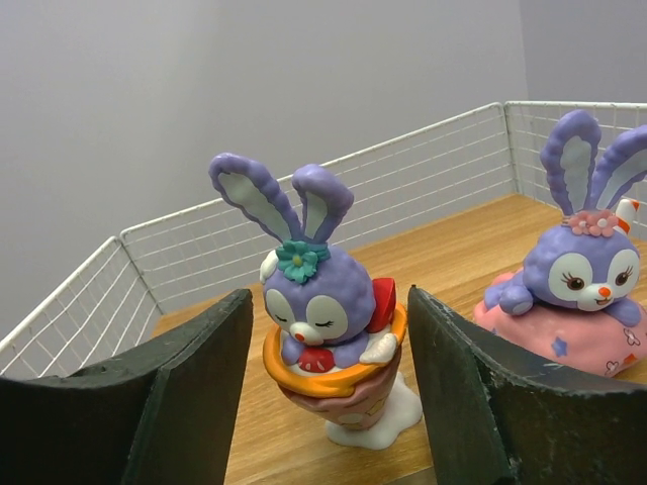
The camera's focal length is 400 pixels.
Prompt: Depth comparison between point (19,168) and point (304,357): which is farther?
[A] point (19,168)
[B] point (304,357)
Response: [A] point (19,168)

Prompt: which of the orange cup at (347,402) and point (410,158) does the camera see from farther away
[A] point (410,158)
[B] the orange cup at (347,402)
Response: [A] point (410,158)

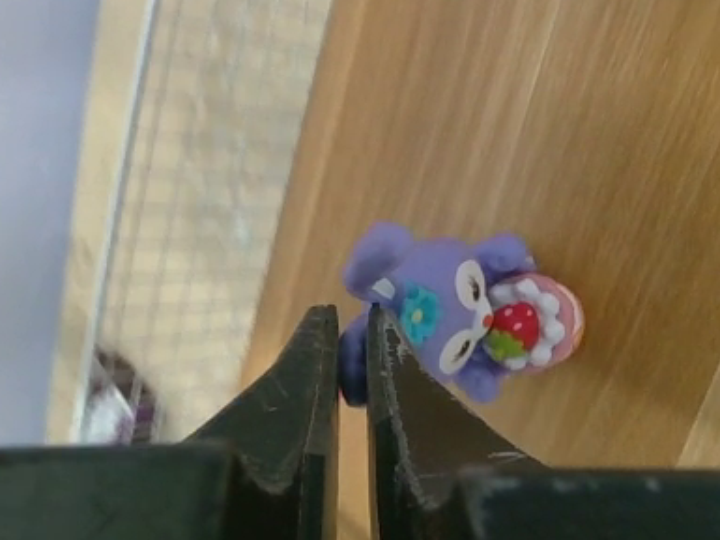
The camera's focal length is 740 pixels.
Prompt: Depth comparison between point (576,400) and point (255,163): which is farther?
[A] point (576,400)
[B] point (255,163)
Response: [B] point (255,163)

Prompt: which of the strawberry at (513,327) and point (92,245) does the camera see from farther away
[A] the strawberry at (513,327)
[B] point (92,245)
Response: [B] point (92,245)

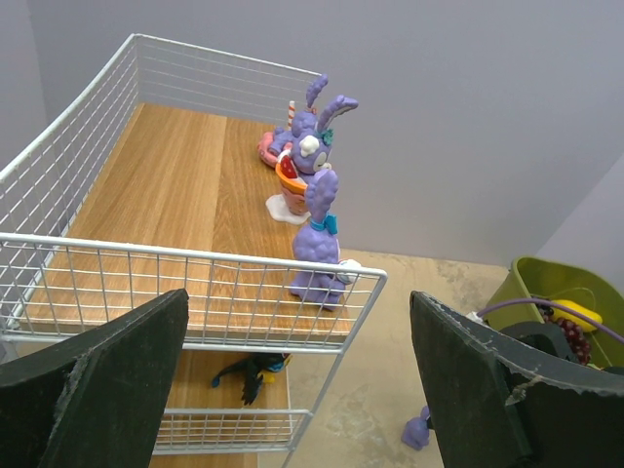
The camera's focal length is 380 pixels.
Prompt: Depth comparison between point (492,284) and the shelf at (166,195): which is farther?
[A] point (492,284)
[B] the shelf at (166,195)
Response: [A] point (492,284)

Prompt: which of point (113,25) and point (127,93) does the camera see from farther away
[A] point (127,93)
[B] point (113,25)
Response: [B] point (113,25)

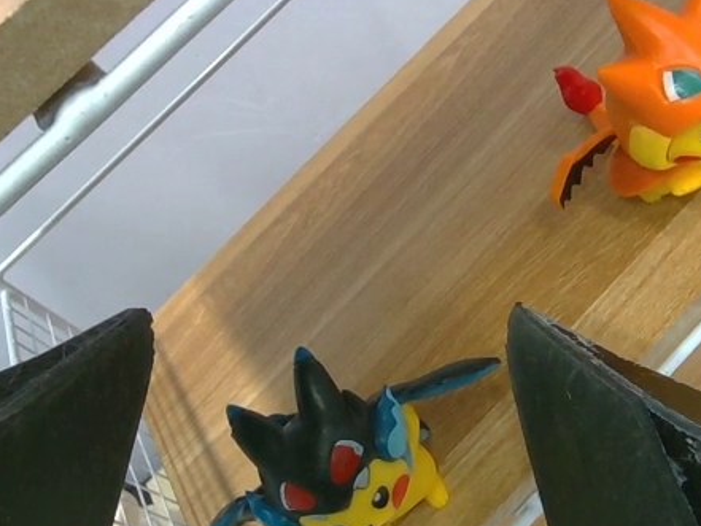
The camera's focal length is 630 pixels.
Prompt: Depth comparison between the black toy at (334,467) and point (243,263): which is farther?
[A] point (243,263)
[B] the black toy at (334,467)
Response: [A] point (243,263)

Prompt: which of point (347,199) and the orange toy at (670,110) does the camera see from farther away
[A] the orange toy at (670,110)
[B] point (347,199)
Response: [B] point (347,199)

